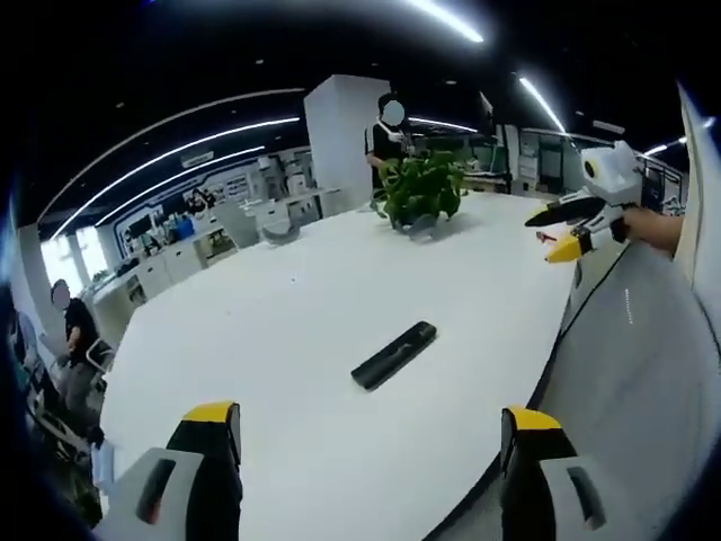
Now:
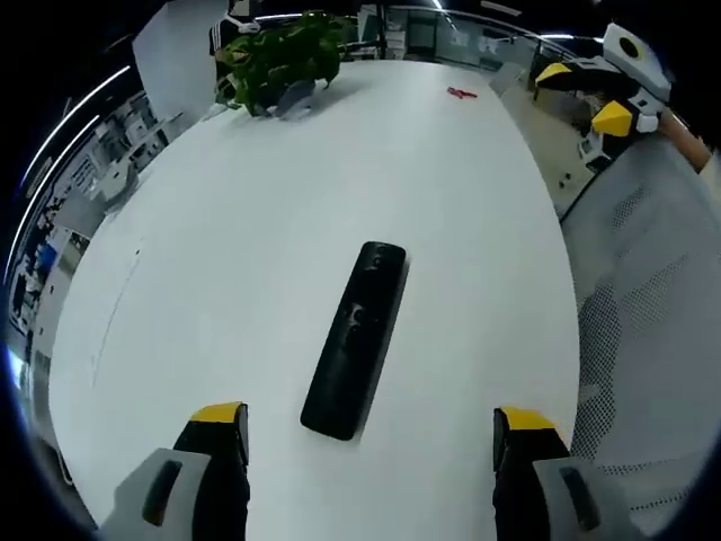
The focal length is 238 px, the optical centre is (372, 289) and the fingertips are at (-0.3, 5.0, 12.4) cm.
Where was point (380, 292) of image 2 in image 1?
[417, 341]
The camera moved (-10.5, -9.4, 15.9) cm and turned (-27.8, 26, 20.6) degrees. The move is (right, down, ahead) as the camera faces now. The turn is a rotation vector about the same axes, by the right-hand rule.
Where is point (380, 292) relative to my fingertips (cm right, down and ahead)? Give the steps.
In image 1: (417, 341)
Lens distortion: small
With the camera's turn undone = (417, 341) rotated by (27.8, -26, -20.6) degrees = (301, 224)
Shift in x = 301 − 380 = -79 px
Pixels from centre = 301 − 372 = -71 px
Depth = (focal length × move right − pixels from centre × move ahead) / shift = (238 × (-10.5) − (-71) × 15.9) / (-79) = (-2499 − (-1128.9)) / (-79) = -1370.1 / (-79) = 17.3 cm
Right of the camera = (x − centre x) × depth / focal length = (380 − 372) × 17.3 / 238 = 0.6 cm
Down from the camera = (y − centre y) × depth / focal length = (292 − 289) × 17.3 / 238 = 0.2 cm
Offset = (right, down, depth) − fingertips = (0.6, 0.2, 17.3) − (-0.3, 5.0, 12.4) = (0.9, -4.8, 4.9) cm
If I closed now, would that point be between the fingertips? no
